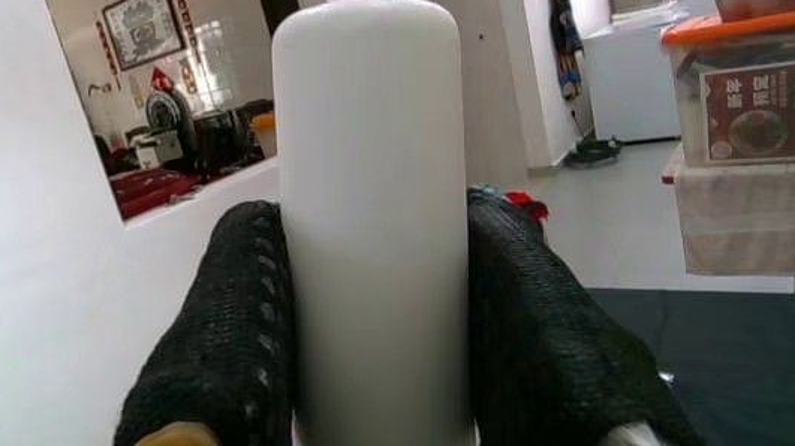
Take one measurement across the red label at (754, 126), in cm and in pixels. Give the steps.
True size ~ 18.1 cm
Endpoints: (749, 67), (757, 161)
Size in the image = sqrt((757 - 749)**2 + (161 - 67)**2) = 94 px
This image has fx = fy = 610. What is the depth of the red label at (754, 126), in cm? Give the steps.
Distance from the camera = focal length * true size / size in the image = 610 * 18.1 / 94 = 117.5 cm
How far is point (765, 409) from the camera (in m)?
0.563
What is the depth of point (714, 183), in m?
1.165
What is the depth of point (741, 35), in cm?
108.2
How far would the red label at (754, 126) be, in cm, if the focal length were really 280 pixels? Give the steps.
Distance from the camera = focal length * true size / size in the image = 280 * 18.1 / 94 = 53.9 cm
